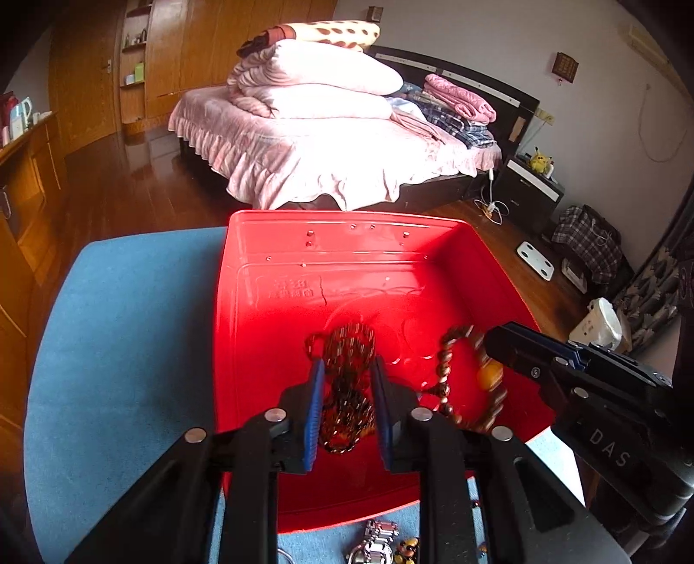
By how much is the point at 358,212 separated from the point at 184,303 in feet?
0.601

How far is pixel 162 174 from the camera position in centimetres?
131.8

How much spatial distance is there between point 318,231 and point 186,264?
0.143 meters

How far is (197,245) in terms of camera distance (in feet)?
0.855

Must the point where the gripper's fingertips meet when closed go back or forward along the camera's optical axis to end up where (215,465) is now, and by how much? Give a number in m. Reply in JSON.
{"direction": "back", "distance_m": 0.070}

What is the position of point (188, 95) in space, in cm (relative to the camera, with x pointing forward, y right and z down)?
(117.9, -107.0, -135.4)

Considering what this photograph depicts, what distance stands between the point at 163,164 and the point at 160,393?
2011 millimetres

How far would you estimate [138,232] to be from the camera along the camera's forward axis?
948 millimetres

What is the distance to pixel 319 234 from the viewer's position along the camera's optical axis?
247 millimetres

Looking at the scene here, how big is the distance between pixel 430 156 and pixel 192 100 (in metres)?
1.477

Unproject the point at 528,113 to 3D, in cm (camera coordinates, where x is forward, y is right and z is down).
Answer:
(139.6, 146.8, -147.1)

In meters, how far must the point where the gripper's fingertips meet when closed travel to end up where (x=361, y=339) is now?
0.015

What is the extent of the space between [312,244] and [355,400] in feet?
0.557

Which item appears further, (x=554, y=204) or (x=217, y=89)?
(x=554, y=204)

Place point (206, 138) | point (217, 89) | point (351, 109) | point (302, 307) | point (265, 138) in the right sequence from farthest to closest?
1. point (217, 89)
2. point (206, 138)
3. point (351, 109)
4. point (265, 138)
5. point (302, 307)

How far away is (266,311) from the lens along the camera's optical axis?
0.749ft

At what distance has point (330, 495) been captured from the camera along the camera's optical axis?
0.463ft

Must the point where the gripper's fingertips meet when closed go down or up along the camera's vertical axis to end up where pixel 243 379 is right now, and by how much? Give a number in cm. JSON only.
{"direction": "down", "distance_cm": 2.8}

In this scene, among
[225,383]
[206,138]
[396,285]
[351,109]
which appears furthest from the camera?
[206,138]

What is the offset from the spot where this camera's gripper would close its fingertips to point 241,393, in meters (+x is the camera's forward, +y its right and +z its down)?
(0.044, -0.076, 0.037)

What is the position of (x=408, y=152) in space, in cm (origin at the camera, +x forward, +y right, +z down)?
(97.3, 25.7, -59.6)

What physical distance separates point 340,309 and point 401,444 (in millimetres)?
180

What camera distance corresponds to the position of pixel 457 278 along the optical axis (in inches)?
11.41

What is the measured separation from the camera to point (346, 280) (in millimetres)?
270

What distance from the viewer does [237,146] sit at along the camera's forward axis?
2.684ft

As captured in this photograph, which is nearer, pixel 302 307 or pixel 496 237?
pixel 302 307
